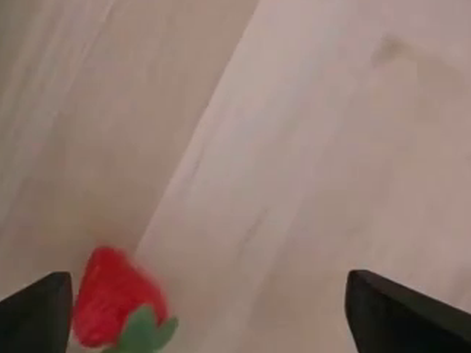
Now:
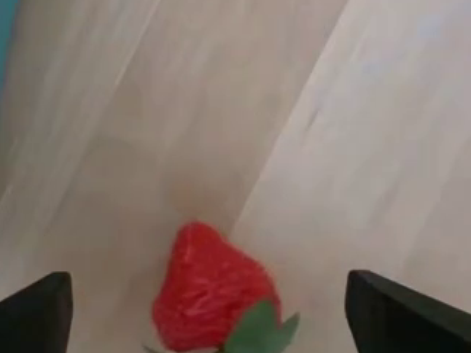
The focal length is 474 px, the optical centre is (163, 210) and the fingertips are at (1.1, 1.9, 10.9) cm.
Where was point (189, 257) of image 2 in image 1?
[96, 274]
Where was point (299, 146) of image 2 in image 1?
[188, 184]
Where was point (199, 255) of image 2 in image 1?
[103, 273]
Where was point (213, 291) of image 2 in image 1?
[110, 300]
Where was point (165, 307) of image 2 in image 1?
[78, 312]
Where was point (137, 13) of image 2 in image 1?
[63, 76]
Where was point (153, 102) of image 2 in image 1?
[75, 149]
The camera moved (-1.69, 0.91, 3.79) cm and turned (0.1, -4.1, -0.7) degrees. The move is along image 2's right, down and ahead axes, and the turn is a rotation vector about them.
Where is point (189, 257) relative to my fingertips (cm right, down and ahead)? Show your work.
Same point in image 1: (96, 274)
Lens distortion: small
With the camera's turn undone = (96, 274) rotated by (-0.1, 4.1, 0.7) degrees = (130, 274)
Parallax in x = 130 - 189 = -59 px
Pixels from centre = 130 - 163 = -33 px
Depth = (focal length · move right - pixels from centre · move ahead) / parallax = (474 · (-1.69) - (-33) · 3.79) / (-59) = (-801.06 - (-125.07)) / (-59) = -675.99 / (-59) = 11.5 cm
Right of the camera = (x - centre x) · depth / focal length = (189 - 163) · 11.5 / 474 = 0.6 cm
Down from the camera = (y - centre y) · depth / focal length = (257 - 210) · 11.5 / 474 = 1.1 cm
From the fingertips = (right, down, depth) - fingertips = (0.6, 1.1, 11.5) - (1.1, 1.9, 10.9) = (-0.5, -0.8, 0.6) cm
Between the fingers? maybe
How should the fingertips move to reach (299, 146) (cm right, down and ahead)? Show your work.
Same point in image 1: (188, 184)
Lens distortion: small
With the camera's turn undone = (188, 184) rotated by (-0.1, 4.1, 0.7) degrees = (223, 185)
Parallax in x = 223 - 299 = -76 px
Pixels from centre = 223 - 163 = 60 px
Depth = (focal length · move right - pixels from centre · move ahead) / parallax = (474 · (-1.69) - 60 · 3.79) / (-76) = (-801.06 - 227.4) / (-76) = -1028.46 / (-76) = 13.5 cm
Right of the camera = (x - centre x) · depth / focal length = (299 - 163) · 13.5 / 474 = 3.9 cm
Down from the camera = (y - centre y) · depth / focal length = (146 - 210) · 13.5 / 474 = -1.8 cm
From the fingertips = (right, down, depth) - fingertips = (3.9, -1.8, 13.5) - (1.1, 1.9, 10.9) = (2.8, -3.7, 2.6) cm
Between the fingers? no
